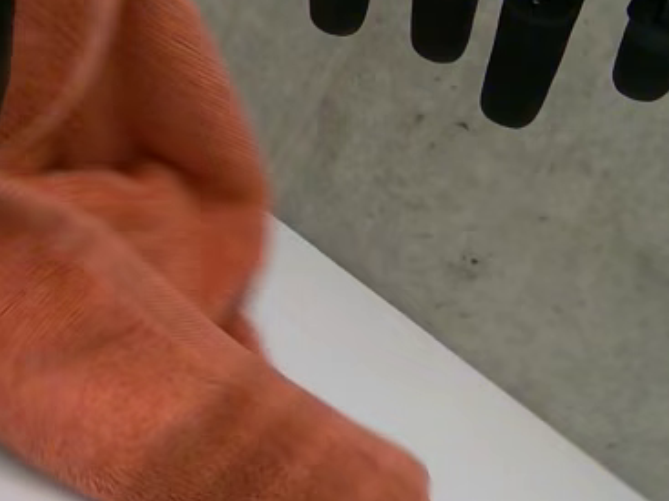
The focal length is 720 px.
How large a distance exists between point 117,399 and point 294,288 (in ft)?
1.001

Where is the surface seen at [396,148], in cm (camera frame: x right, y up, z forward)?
(5.5, 9.0, 65.7)

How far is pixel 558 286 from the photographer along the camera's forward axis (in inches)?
24.15

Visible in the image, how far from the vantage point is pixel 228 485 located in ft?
0.919

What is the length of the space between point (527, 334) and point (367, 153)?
21.6 cm

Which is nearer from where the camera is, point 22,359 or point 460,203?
point 22,359

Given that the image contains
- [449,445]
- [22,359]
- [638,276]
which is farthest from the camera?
[638,276]

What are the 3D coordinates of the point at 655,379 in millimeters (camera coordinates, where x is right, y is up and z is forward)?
(263, -107, 590)

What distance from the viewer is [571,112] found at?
0.598 metres

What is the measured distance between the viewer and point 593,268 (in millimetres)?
601

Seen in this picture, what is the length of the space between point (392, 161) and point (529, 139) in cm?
12.0

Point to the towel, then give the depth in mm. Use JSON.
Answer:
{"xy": [137, 356], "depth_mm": 280}

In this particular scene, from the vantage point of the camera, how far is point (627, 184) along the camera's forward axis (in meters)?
0.587

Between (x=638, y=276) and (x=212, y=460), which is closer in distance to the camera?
(x=212, y=460)

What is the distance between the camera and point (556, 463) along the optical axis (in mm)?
542

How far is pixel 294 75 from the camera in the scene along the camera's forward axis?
0.690 m

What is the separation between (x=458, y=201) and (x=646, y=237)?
155 mm

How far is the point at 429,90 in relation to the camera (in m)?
0.642
